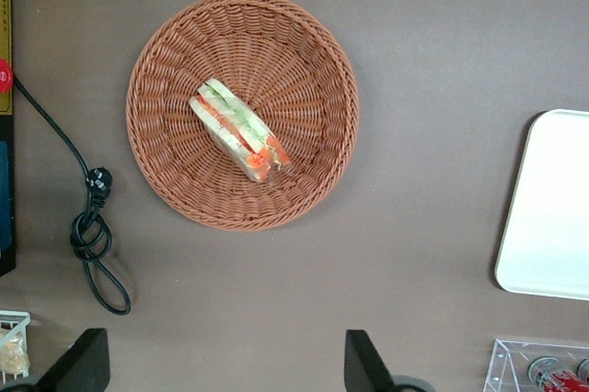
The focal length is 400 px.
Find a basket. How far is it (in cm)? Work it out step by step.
Location: (255, 43)
Edges: (127, 111), (358, 111)
Size in the image = 358 - 127 = 231 px
True size ≈ 29.1 cm
Depth = focal length × true size / size in the image = 400 × 29.1 / 231 = 50.4 cm
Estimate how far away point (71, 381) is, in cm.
11.8
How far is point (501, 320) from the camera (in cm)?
61.0
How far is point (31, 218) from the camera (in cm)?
60.0
